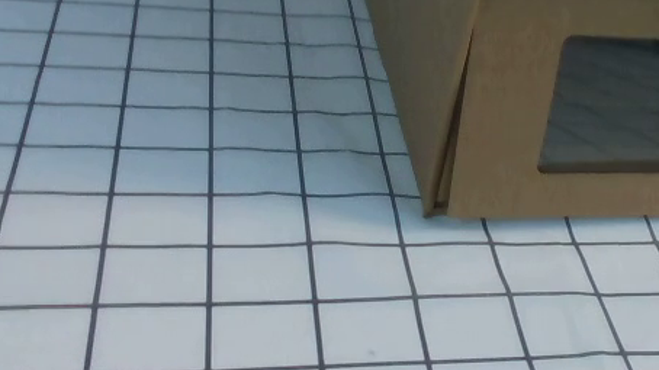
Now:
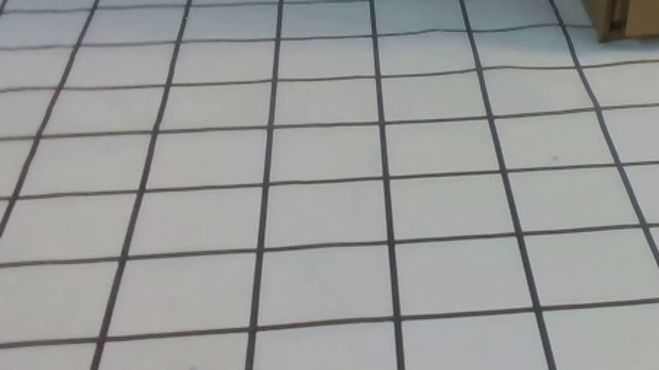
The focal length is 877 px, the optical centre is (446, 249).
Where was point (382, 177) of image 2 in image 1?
out of view
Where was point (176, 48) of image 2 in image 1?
[4, 200]
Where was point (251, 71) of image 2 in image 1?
[81, 234]
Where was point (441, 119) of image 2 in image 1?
[268, 302]
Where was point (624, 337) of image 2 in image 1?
out of view
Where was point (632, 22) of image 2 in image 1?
[452, 206]
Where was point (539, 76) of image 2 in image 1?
[365, 254]
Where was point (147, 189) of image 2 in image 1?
out of view
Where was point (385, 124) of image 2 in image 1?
[212, 305]
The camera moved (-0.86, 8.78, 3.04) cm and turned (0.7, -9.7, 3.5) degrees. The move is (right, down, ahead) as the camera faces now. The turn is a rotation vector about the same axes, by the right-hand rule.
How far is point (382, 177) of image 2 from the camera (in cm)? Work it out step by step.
Same point in image 1: out of view, so can't triangulate
Depth by eye ≈ 34.5 cm
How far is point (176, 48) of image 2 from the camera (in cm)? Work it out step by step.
Same point in image 1: (4, 200)
Lens distortion: small
Without the rotation = (4, 200) rotated by (-0.7, 9.7, -3.5) degrees = (175, 235)
Shift in y = 235 − 48 = 187 px
Pixels from centre = 235 − 249 = -14 px
Depth = (focal length × move down − pixels from centre × move ahead) / shift = (877 × 8.78 − (-14) × 3.04) / 187 = (7700.06 − (-42.56)) / 187 = 7742.62 / 187 = 41.4 cm
